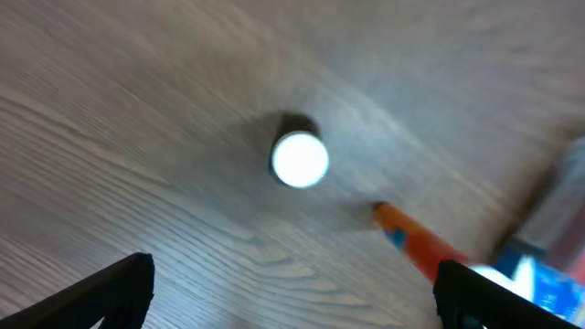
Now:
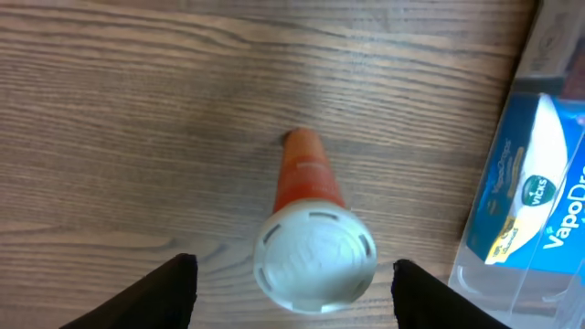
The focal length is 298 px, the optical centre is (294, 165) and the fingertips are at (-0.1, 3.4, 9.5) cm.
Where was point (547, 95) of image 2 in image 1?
[534, 257]
